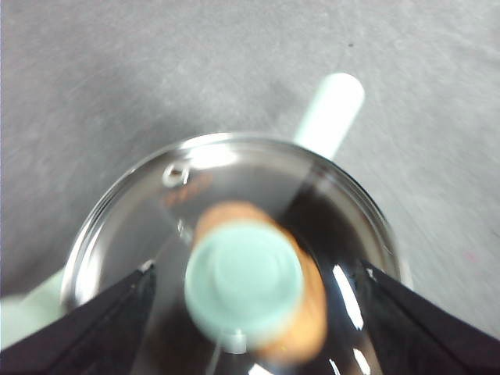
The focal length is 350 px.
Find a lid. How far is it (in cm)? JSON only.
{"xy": [255, 228], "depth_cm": 14.0}
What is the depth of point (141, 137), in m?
0.34
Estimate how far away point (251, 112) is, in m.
0.36
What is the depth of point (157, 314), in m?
0.18
